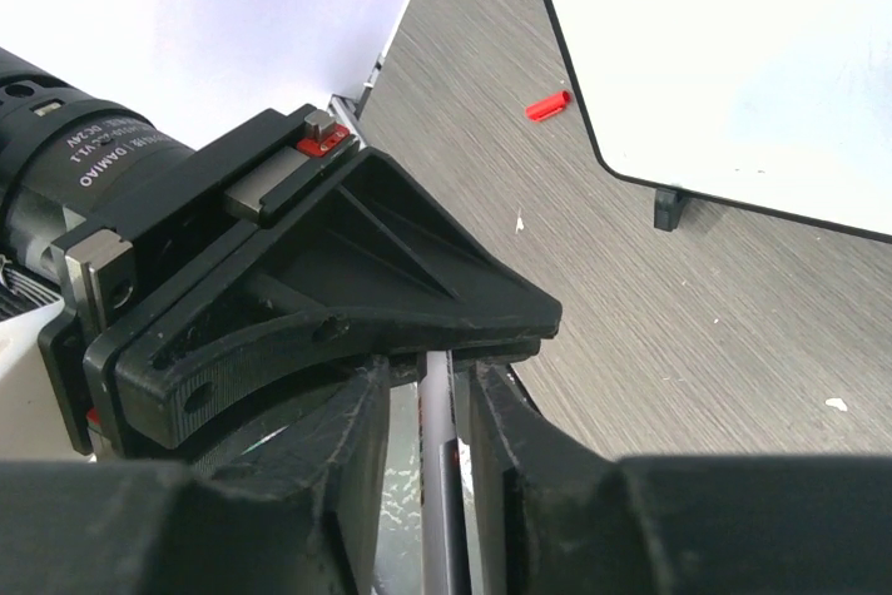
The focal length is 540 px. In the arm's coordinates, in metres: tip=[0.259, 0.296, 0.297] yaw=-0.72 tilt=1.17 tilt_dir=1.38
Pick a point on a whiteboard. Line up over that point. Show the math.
Whiteboard: at (778, 100)
Going straight down, the gripper lands at: (426, 366)
Error right in the image ≈ 0.029 m
Error up in the image ≈ 0.120 m
Image right, in the arm's axes = (cos(yaw), sin(yaw)) = (cos(-0.72), sin(-0.72)) = (0.752, -0.659)
Image up, in the arm's axes = (-sin(yaw), cos(yaw)) = (0.659, 0.752)
Move = error right · image right + error up · image up = 0.029 · (0.752, -0.659) + 0.120 · (0.659, 0.752) = (0.101, 0.071) m
New position = tip + move = (0.259, 0.296) + (0.101, 0.071) = (0.360, 0.367) m
Distance to move = √(0.101² + 0.071²) = 0.123 m
Lined up to begin with (within 0.02 m)? 0.123 ≥ 0.02, so no
